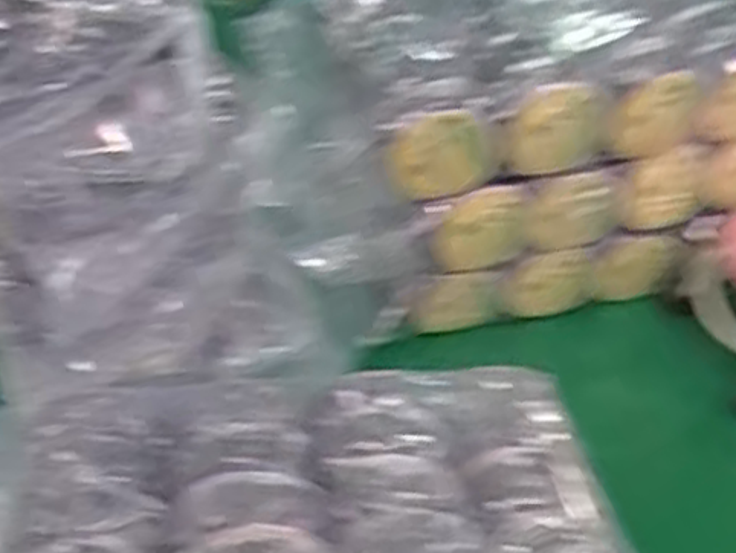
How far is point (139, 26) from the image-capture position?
1.24 m

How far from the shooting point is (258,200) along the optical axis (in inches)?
54.67

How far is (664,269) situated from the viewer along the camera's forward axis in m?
1.73

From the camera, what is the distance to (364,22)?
150.7 centimetres

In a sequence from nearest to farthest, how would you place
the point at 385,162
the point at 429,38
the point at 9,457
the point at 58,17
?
the point at 9,457
the point at 58,17
the point at 385,162
the point at 429,38

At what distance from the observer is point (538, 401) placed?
4.091 ft

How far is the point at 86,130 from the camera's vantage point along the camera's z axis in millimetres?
1238

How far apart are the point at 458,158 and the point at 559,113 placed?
15.7 cm

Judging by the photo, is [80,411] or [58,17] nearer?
[80,411]

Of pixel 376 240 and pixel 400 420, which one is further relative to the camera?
pixel 376 240

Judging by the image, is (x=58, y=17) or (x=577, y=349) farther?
(x=577, y=349)

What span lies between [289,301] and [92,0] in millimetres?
509

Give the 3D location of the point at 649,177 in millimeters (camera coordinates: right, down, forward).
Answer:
(440, -154, 1584)

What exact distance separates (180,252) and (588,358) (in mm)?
716

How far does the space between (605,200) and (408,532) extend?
731mm

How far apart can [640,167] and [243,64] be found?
624 millimetres

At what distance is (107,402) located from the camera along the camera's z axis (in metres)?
1.18

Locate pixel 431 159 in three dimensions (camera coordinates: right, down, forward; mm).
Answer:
(89, -165, 1429)

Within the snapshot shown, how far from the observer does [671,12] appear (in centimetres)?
154.5

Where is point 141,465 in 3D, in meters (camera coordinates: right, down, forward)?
(-0.250, 0.208, 1.115)

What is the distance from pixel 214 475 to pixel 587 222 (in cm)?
77.9

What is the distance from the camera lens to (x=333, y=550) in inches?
41.42

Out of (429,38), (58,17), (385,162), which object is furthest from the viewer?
(429,38)
